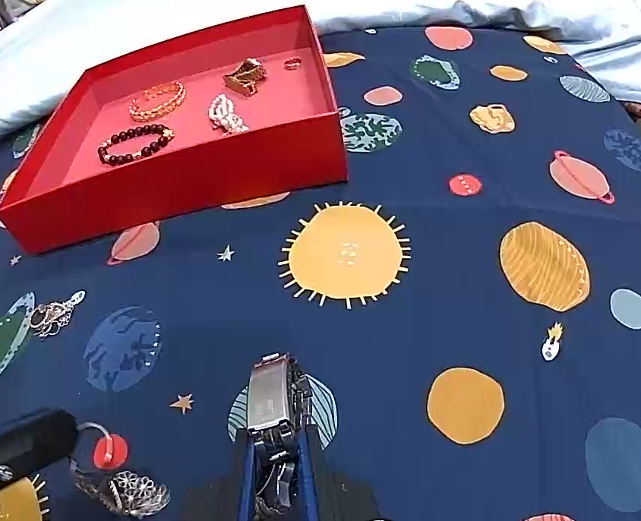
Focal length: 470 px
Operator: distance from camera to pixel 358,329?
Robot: That's 0.222 m.
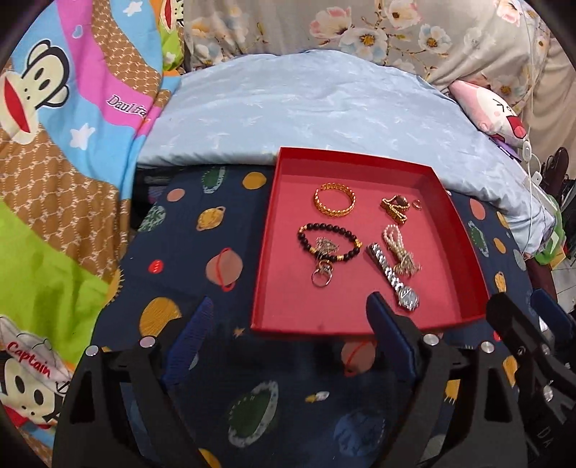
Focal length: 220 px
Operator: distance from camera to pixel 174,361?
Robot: That's 0.066 m.
